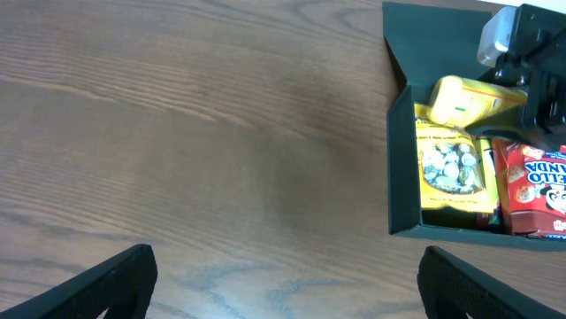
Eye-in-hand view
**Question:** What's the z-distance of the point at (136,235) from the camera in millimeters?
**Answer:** 366mm

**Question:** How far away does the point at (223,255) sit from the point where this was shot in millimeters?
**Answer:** 360mm

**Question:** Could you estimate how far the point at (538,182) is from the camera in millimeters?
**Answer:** 314mm

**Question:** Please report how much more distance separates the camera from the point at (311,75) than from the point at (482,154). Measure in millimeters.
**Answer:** 93mm

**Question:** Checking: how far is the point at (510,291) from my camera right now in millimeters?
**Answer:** 65mm

